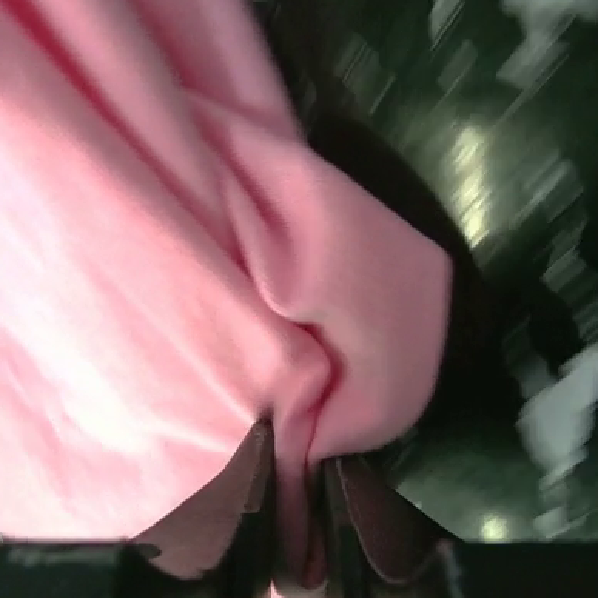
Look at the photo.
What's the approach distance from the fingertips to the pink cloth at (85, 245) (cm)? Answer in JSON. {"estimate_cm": 3.7}
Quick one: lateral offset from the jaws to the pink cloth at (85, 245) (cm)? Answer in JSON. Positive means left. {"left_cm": 5.3}
